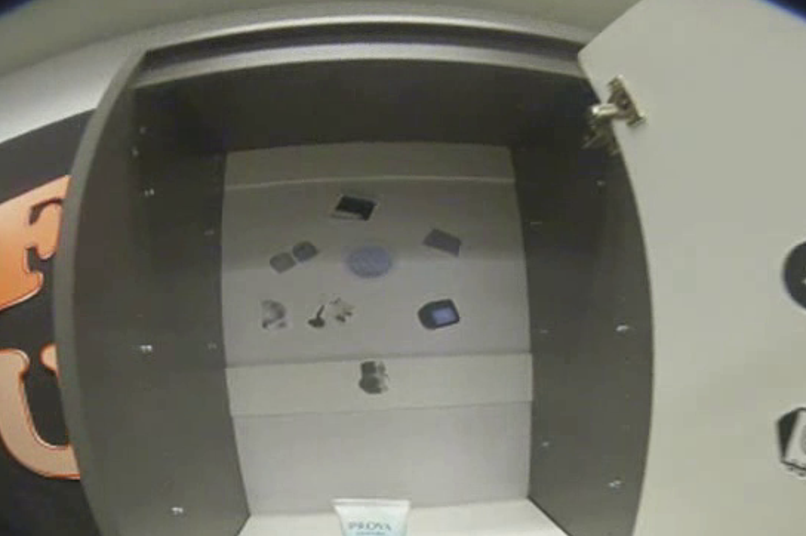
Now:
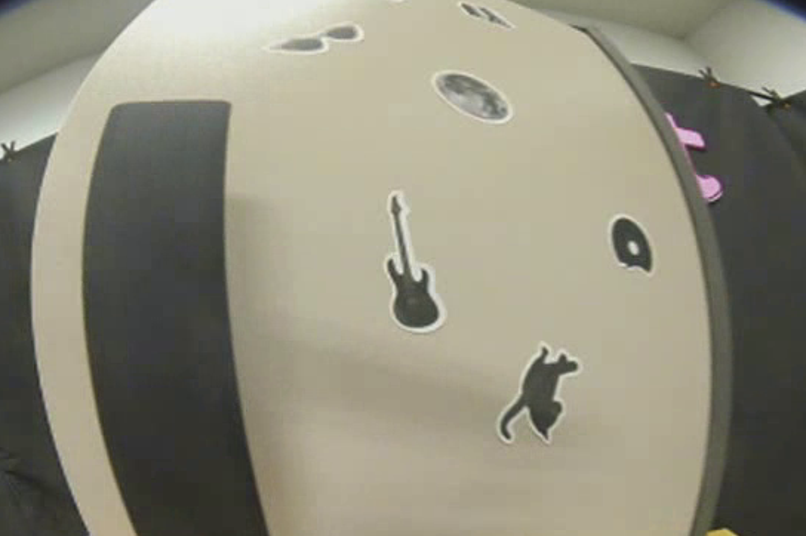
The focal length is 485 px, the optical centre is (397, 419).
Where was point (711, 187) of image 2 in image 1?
hidden
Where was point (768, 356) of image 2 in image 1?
hidden
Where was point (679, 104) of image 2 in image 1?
hidden
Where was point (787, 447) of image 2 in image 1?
hidden
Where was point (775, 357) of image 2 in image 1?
hidden
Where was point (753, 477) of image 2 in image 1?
hidden
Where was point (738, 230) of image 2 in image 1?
hidden
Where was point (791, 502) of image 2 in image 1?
out of view
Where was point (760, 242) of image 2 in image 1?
hidden
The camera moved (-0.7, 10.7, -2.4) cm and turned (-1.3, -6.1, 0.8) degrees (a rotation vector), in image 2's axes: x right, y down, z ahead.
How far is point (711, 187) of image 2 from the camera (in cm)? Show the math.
Same point in image 1: hidden, so can't triangulate
Depth: about 76.5 cm
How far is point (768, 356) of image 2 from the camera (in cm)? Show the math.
Same point in image 1: hidden, so can't triangulate
Depth: about 81.8 cm
